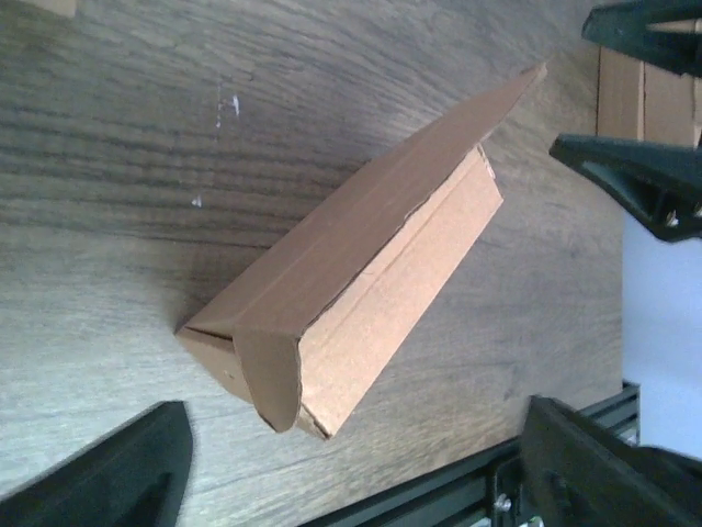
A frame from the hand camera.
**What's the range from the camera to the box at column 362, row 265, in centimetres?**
12.8 centimetres

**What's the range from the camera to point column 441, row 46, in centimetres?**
37.4 centimetres

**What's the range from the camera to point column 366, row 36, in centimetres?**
31.8 centimetres

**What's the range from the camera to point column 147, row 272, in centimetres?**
22.0 centimetres

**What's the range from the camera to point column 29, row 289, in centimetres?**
18.8 centimetres

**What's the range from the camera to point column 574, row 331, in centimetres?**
53.2 centimetres

